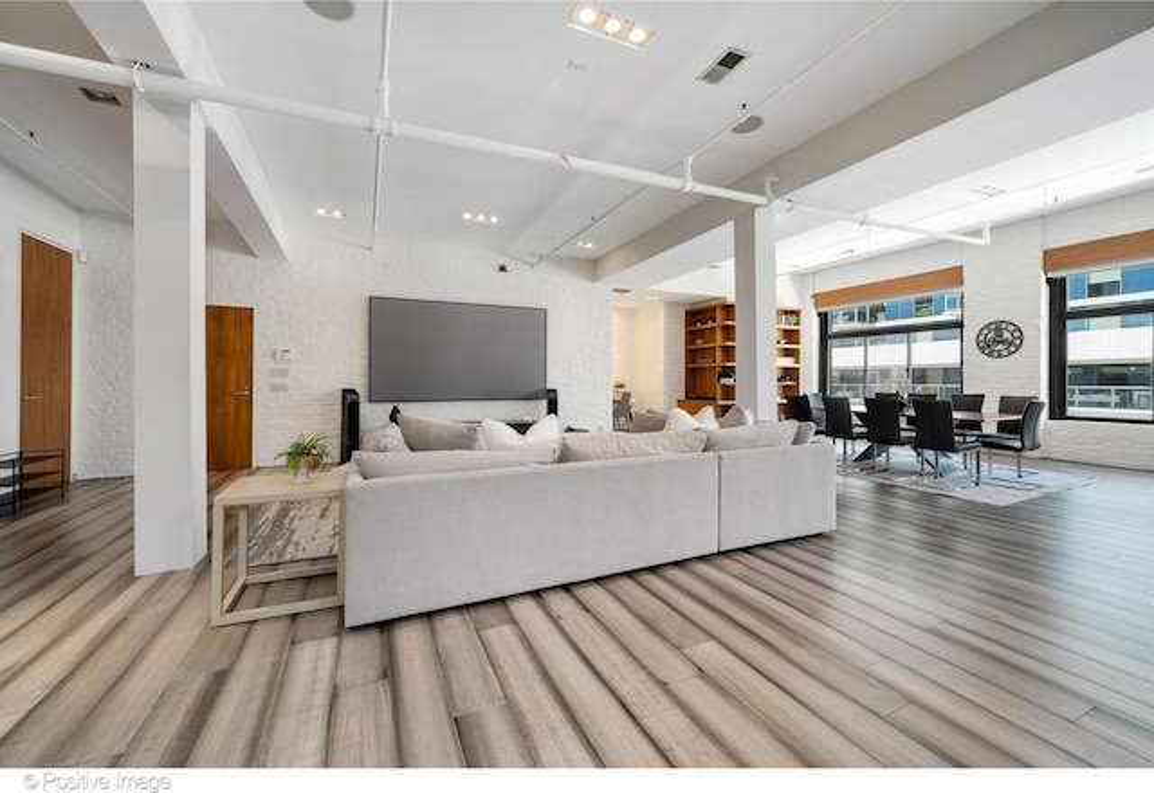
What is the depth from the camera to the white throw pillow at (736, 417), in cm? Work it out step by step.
Edge pixels: (718, 422), (754, 417)
Physical size across the view ≈ 28.4 cm
Size in the image = √((754 − 718)² + (422 − 417)²) = 36 px
Focal length ≈ 480 px
Depth = focal length × physical size / size in the image = 480 × 28.4 / 36 = 378.7 cm
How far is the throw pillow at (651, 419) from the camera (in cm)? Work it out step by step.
Edge pixels: (631, 421), (666, 419)
Physical size across the view ≈ 27.6 cm
Size in the image = √((666 − 631)² + (421 − 419)²) = 35 px
Depth = focal length × physical size / size in the image = 480 × 27.6 / 35 = 378.5 cm
